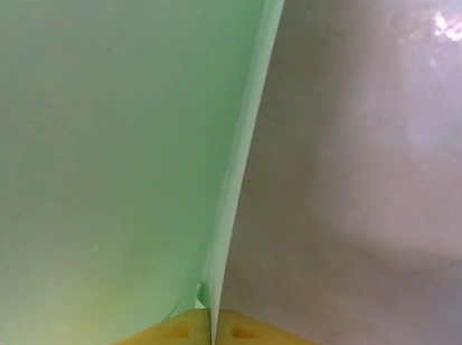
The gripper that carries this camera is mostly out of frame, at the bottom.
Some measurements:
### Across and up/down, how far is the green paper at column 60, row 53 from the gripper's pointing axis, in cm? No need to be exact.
Left: 3 cm and up: 6 cm.

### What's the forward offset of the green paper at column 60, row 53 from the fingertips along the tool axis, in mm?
13 mm.

